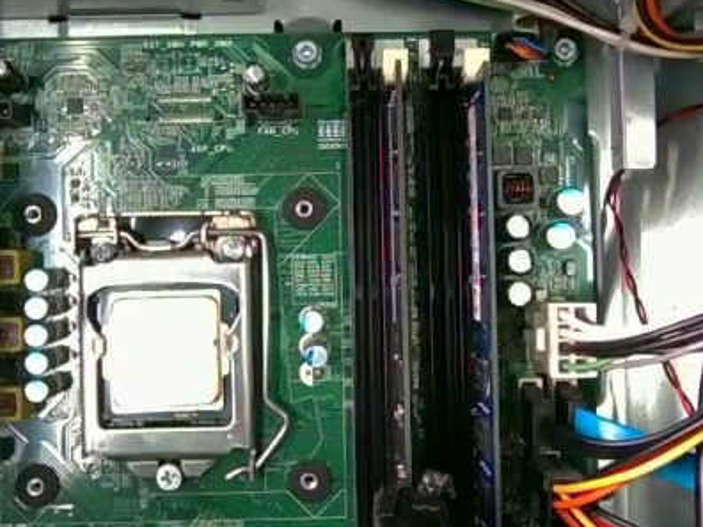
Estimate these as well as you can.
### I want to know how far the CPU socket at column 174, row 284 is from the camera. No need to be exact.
19 centimeters.

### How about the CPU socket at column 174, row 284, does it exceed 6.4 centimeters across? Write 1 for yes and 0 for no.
0

